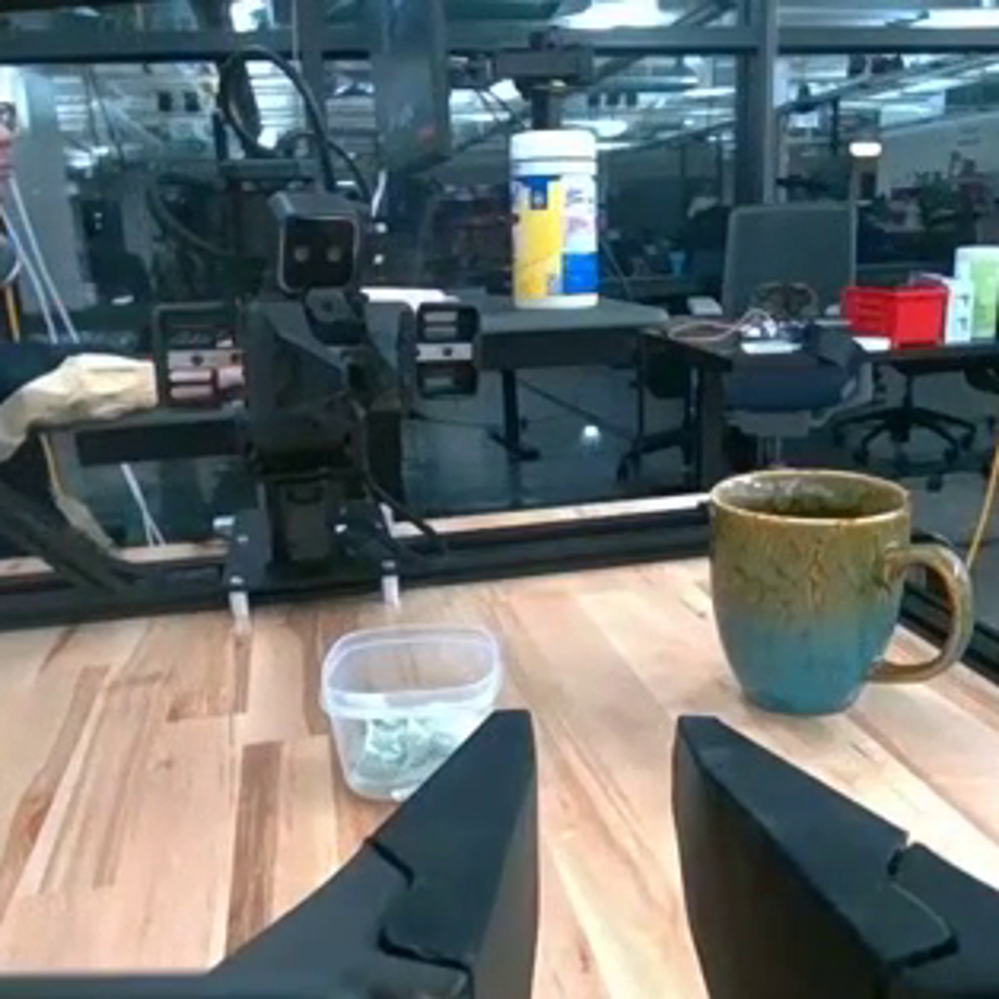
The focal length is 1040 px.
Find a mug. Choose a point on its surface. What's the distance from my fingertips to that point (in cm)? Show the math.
Where the fingertips would meet: pixel (618, 753), depth: about 10.9 cm
Mug: pixel (809, 558), depth: about 49.3 cm
Ahead = object depth - fingertip depth = 49.3 - 10.9 = 38.4 cm
Right of the fingertips: about 12.8 cm
Down from the fingertips: about -2.8 cm
Total distance = sqrt(ahead^2 + right^2 + down^2) = sqrt(38.4^2 + 12.8^2 + (-2.8)^2) = 40.6 cm
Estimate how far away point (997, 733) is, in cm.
51.5
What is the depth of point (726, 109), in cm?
351.3
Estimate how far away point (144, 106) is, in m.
3.41
